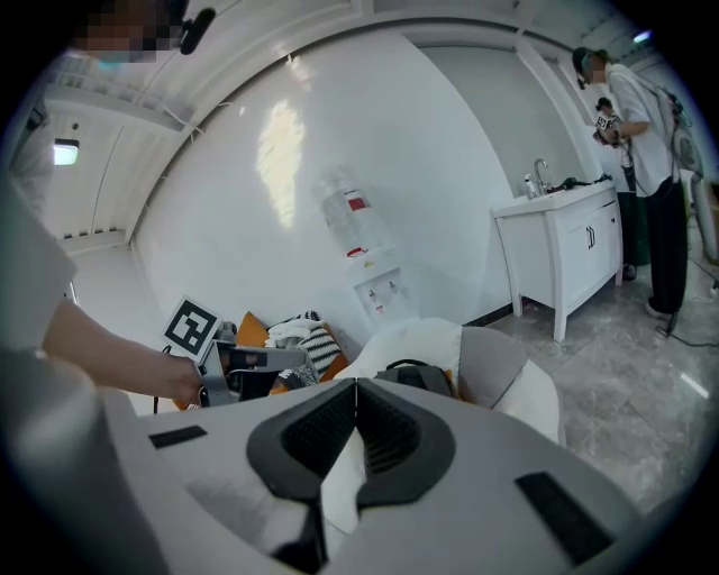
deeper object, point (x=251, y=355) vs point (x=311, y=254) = Point (x=311, y=254).
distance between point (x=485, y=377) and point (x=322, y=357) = 791 mm.
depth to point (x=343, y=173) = 753 mm.
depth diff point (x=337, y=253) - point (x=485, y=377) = 614 mm.
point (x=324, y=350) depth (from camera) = 968 mm.
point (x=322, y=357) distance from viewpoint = 923 mm.
